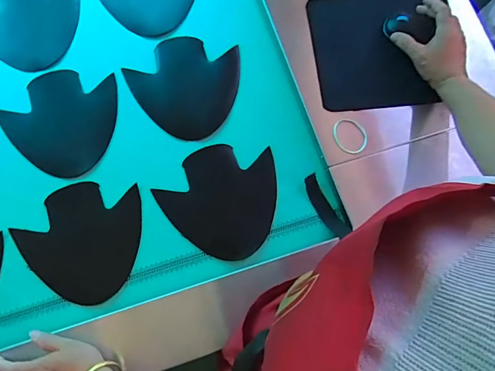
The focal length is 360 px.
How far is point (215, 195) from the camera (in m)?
0.586
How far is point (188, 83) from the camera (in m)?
0.620
